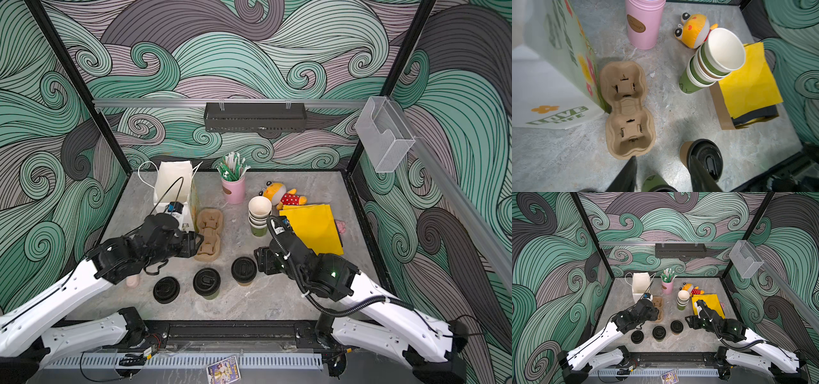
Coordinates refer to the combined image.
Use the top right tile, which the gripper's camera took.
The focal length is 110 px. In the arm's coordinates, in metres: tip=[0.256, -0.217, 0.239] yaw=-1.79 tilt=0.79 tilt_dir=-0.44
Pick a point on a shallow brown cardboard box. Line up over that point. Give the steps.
Shallow brown cardboard box: pixel (721, 106)
Spot straight below the gripper: (646, 144)
Error right in the picture ≈ 0.248 m
Error up in the picture ≈ 0.104 m
Picture right, in the arm's axes = (cos(yaw), sin(yaw)) = (cos(-1.79), sin(-1.79)) = (-0.217, -0.976)
Picture up, in the arm's axes = (-sin(yaw), cos(yaw)) = (0.976, -0.217)
Move = error right × picture right + error up × picture up = 0.248 × (-0.217, -0.976) + 0.104 × (0.976, -0.217) = (0.048, -0.265) m
New position = tip + move = (0.256, -0.217) + (0.048, -0.265) = (0.304, -0.482) m
Length of the move = √(0.048² + (-0.265)²) = 0.269 m
Lined up before moving (within 0.02 m)? 0.269 ≥ 0.02, so no
